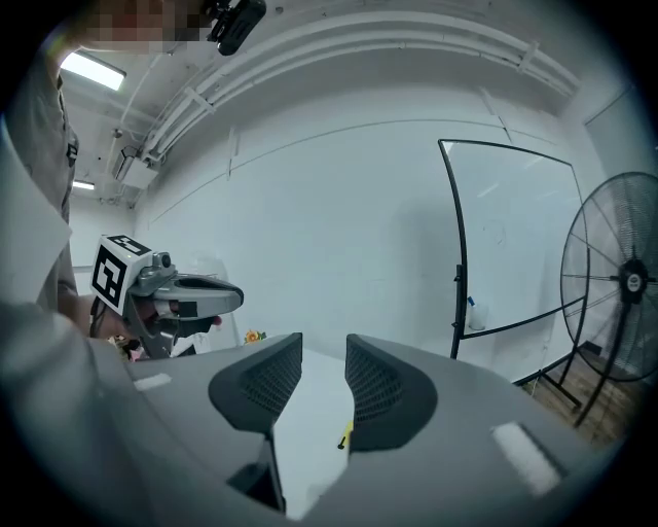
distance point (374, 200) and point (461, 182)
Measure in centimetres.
49 cm

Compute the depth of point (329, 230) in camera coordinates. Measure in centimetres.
99 cm

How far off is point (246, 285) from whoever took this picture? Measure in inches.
47 in

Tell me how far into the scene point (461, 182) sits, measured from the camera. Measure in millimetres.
498 mm

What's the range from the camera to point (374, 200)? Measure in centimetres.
90 cm

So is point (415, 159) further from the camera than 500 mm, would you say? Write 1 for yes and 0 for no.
1

